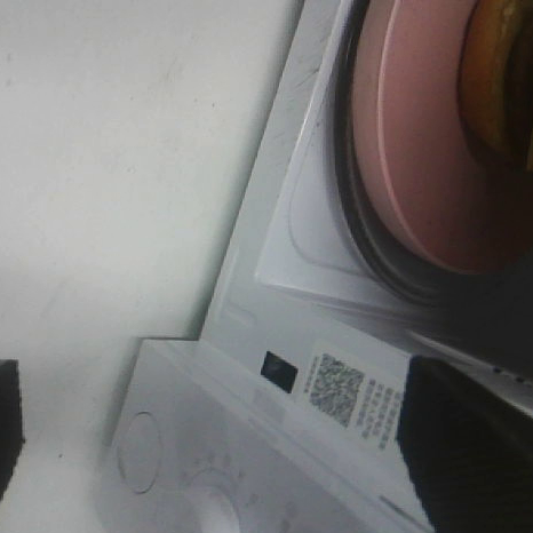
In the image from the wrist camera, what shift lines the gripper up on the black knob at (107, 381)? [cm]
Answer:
Not in frame
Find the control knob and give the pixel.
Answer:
(217, 522)
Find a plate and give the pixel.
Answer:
(419, 138)
